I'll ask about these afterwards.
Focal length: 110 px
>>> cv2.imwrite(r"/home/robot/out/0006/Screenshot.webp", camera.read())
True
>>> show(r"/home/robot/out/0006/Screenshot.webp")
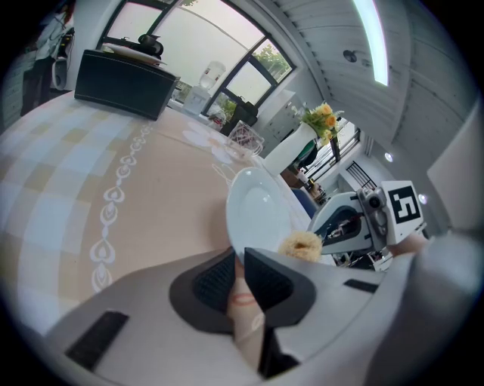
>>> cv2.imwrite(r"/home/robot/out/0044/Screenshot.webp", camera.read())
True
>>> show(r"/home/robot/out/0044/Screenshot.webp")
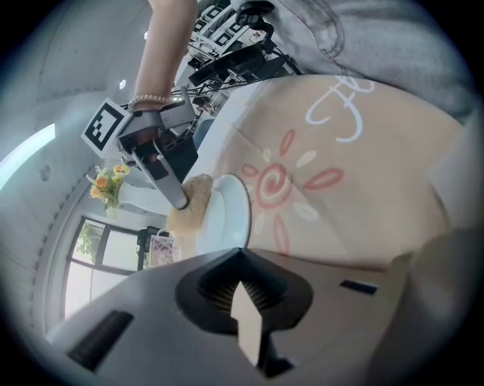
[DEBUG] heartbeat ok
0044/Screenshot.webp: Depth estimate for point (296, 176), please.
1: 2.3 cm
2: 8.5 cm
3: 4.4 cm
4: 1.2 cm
2
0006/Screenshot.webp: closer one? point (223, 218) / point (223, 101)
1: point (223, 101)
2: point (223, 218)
2
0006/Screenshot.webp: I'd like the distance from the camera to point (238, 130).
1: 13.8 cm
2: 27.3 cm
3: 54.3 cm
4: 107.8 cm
2
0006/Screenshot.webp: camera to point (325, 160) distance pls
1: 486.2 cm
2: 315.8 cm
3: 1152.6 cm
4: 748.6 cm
2
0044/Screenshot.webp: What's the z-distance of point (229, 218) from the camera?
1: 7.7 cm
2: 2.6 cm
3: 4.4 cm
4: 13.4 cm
4
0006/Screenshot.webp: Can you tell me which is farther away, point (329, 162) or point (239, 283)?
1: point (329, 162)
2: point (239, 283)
1
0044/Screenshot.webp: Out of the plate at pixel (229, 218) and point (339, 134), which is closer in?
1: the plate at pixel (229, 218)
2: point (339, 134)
2
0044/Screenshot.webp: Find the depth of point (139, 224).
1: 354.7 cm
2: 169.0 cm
2
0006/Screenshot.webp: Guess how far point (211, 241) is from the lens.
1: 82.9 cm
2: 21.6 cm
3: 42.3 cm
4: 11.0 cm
4
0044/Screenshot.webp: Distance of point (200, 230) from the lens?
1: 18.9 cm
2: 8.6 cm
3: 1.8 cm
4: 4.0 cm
1
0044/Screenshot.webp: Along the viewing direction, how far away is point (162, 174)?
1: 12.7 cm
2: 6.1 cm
1
